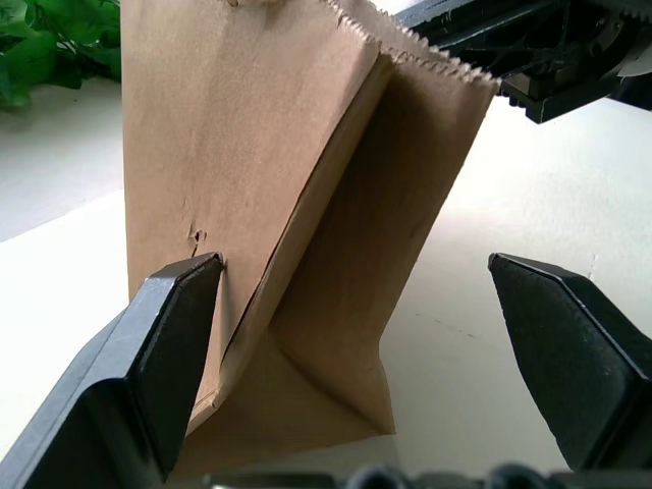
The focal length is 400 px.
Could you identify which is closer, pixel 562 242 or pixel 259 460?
pixel 259 460

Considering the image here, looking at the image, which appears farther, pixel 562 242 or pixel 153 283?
pixel 562 242

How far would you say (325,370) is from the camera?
103 mm

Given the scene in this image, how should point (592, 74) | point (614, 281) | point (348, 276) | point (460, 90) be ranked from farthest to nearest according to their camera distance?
point (614, 281) > point (592, 74) > point (348, 276) > point (460, 90)

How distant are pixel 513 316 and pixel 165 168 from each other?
118 millimetres

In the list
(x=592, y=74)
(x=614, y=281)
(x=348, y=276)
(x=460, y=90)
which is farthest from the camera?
(x=614, y=281)

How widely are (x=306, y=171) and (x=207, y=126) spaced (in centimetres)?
5.6

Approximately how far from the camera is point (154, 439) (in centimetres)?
6.5

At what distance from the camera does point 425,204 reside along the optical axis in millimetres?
76

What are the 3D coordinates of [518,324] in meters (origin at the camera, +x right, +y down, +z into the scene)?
(0.043, 0.017, 0.090)

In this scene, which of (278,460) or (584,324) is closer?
(584,324)

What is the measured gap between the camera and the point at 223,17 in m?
0.114

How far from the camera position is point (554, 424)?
7.6cm

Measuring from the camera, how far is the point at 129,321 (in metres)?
0.066

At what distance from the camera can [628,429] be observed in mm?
62

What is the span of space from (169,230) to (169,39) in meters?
0.067

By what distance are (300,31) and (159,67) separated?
8.2 centimetres

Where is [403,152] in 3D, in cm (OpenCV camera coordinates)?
(1.4, -1.8, 7.4)

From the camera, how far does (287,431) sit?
114mm

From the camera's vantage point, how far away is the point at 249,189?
93 millimetres

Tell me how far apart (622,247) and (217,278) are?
25.7 cm

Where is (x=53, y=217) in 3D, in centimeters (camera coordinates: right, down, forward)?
(-15.0, -1.7, 21.8)
